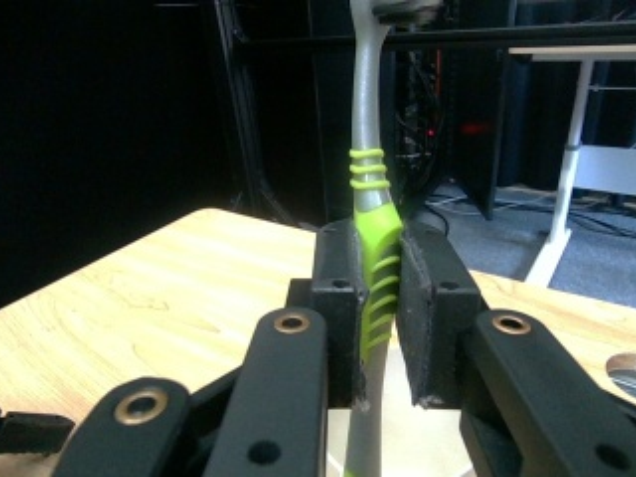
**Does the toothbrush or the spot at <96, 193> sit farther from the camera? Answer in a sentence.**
Out of the toothbrush and the spot at <96, 193>, the one further from the camera is the spot at <96, 193>.

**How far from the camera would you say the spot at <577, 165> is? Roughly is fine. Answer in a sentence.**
The spot at <577, 165> lies at roughly 1364 mm from the camera.

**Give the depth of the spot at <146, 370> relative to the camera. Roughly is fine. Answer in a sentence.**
From the lens, the spot at <146, 370> is about 352 mm away.

